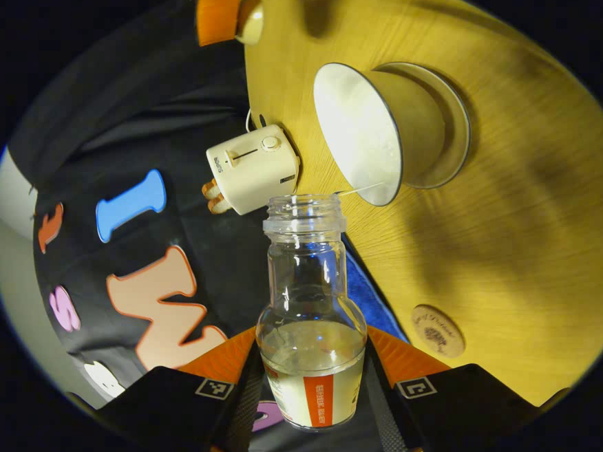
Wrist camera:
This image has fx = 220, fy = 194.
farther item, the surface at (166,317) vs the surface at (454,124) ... The surface at (166,317).
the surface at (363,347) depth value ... 98 millimeters.
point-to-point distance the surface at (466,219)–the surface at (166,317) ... 609 millimeters.
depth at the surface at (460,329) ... 174 millimeters.
